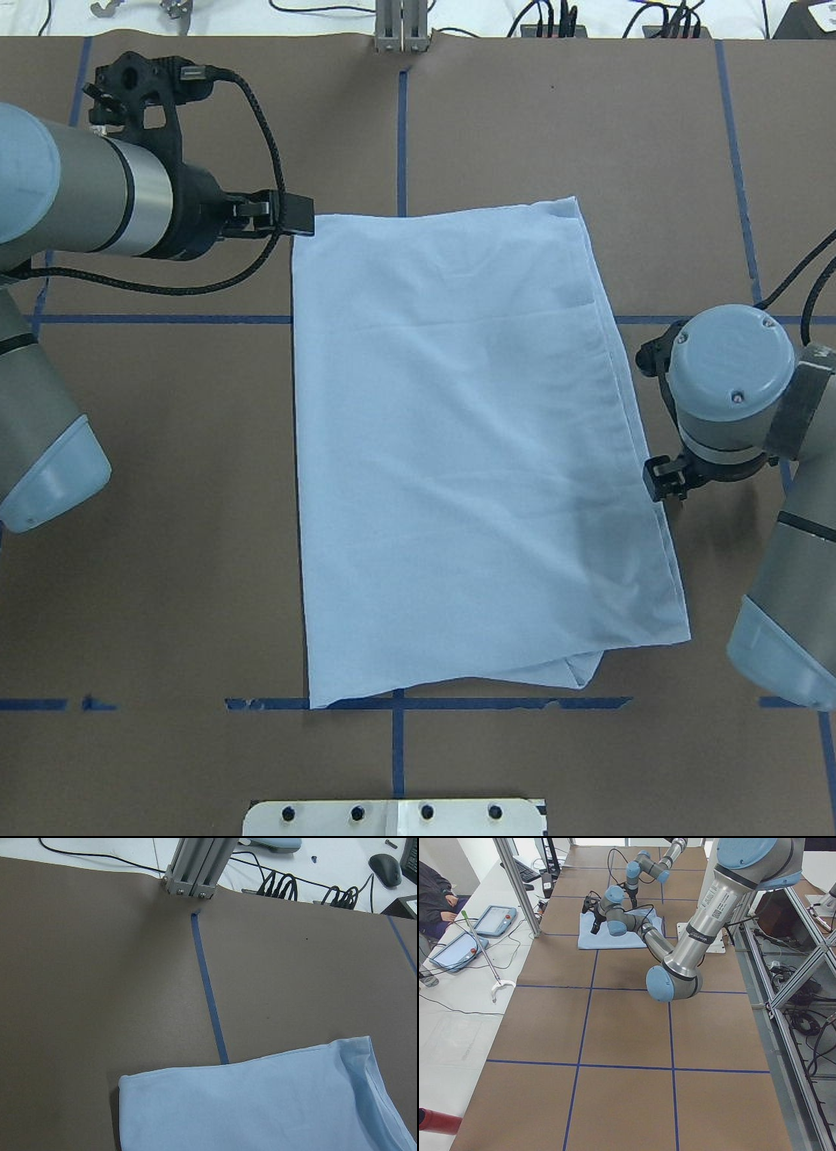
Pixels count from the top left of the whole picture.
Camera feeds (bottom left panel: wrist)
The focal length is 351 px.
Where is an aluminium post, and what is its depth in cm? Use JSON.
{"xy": [195, 867], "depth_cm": 44.7}
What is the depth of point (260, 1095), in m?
0.383
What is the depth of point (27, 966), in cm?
36.2
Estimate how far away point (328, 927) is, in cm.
56.7
